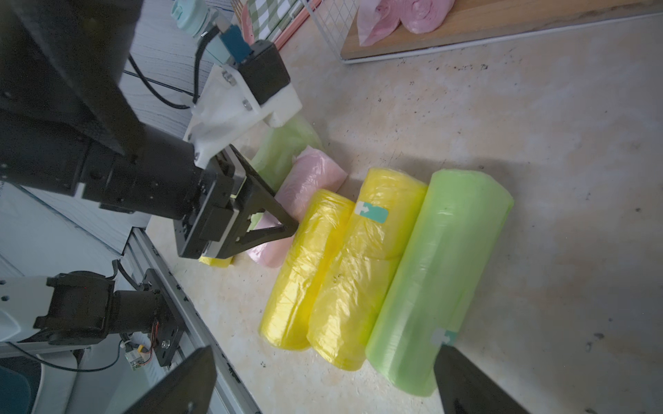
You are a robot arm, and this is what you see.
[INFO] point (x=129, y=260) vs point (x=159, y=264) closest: point (x=159, y=264)
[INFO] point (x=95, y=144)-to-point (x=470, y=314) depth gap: 31 mm
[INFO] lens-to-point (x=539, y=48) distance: 169 mm
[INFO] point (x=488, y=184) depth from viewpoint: 130 mm
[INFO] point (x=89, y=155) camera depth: 128 mm
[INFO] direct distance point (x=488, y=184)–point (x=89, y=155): 222 mm
